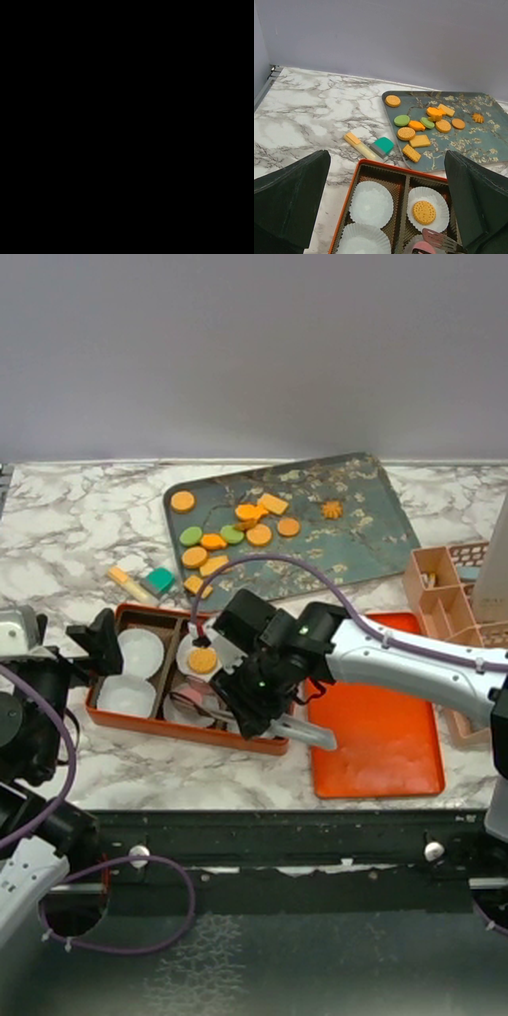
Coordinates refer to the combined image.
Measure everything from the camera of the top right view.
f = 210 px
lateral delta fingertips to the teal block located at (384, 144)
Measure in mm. 21 millimeters to the left
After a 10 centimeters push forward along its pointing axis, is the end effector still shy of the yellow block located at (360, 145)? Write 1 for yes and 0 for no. 1
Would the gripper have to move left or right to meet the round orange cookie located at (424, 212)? right
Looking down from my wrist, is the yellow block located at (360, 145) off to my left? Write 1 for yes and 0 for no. 1
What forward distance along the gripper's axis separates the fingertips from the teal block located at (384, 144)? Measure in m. 0.219 meters
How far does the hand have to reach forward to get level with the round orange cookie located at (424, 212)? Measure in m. 0.058 meters
